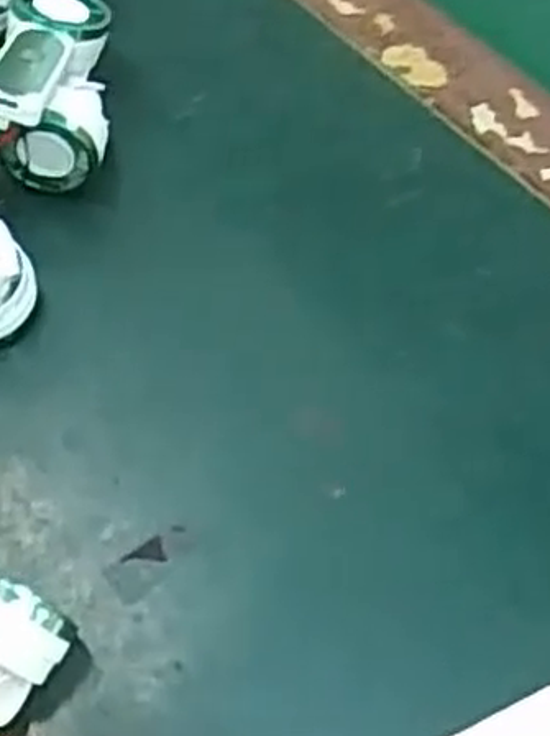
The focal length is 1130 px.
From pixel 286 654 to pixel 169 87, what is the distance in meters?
0.243

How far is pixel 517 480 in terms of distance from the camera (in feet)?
1.277

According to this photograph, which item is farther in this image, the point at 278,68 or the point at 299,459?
the point at 278,68

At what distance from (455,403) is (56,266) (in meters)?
0.156

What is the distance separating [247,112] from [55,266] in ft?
0.351

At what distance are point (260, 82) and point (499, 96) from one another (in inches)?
3.94

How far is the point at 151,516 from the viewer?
0.379 m

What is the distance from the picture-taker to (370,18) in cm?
49.2

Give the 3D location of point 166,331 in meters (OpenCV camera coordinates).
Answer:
(-0.040, -0.014, 0.413)

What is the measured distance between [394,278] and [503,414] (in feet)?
0.213

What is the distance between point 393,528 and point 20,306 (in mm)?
153

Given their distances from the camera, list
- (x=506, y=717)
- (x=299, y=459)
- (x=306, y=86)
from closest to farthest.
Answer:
(x=506, y=717), (x=299, y=459), (x=306, y=86)

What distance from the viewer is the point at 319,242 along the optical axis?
431mm

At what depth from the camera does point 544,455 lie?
0.393 m

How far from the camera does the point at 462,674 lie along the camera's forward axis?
1.172ft

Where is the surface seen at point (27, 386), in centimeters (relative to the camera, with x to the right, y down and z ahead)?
(-8.9, 0.7, 40.0)

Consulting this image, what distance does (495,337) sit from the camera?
1.353ft

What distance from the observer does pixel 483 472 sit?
390 mm

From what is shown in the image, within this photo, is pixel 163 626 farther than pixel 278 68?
No

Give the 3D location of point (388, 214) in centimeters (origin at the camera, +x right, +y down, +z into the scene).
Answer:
(4.4, -6.0, 43.9)

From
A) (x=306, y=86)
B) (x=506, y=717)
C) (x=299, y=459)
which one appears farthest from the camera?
(x=306, y=86)

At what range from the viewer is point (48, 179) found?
440 millimetres

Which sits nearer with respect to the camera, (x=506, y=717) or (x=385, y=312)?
(x=506, y=717)
